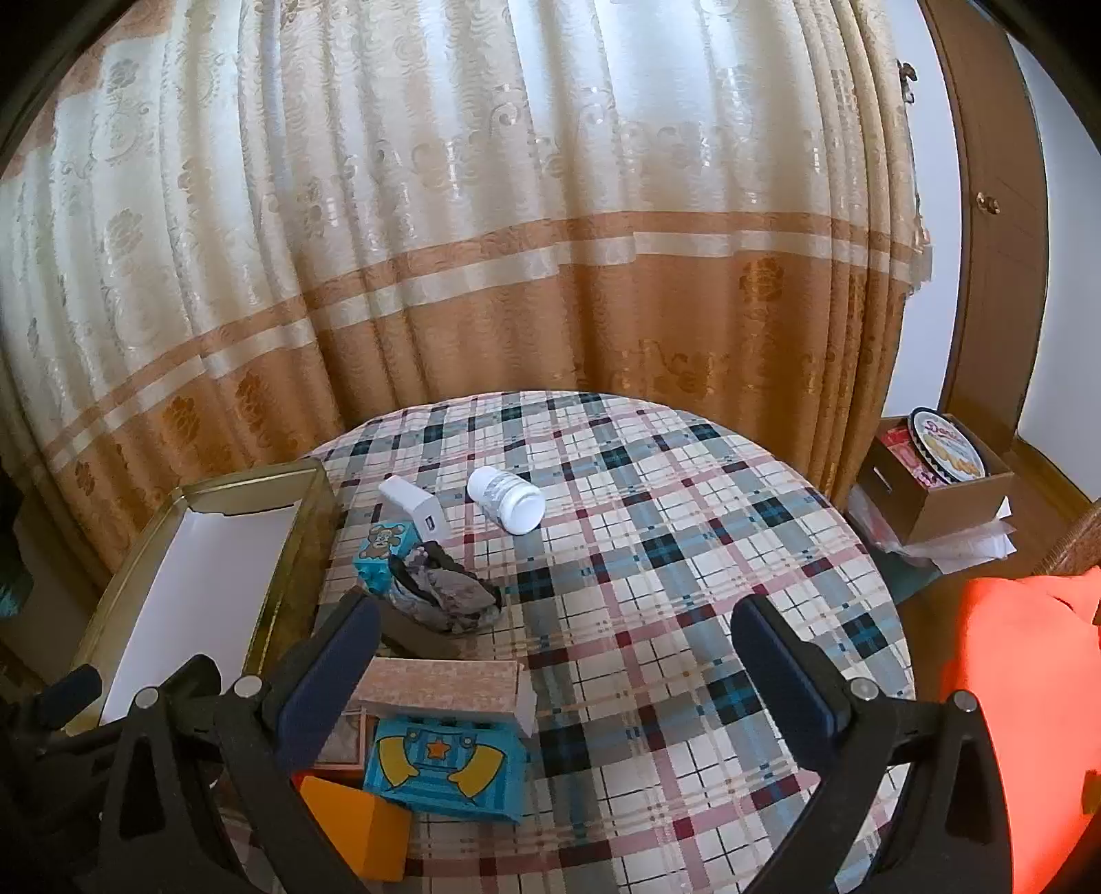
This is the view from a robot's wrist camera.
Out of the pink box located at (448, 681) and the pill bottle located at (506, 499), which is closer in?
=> The nearer one is the pink box.
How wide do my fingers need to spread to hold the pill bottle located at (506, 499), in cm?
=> I'd put it at 3.4 centimetres.
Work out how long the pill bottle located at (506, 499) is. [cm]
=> Probably 6.1 centimetres.
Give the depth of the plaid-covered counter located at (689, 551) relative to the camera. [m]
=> 0.250 metres from the camera.
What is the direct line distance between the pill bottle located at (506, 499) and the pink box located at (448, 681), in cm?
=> Around 13.4 centimetres, point to point.
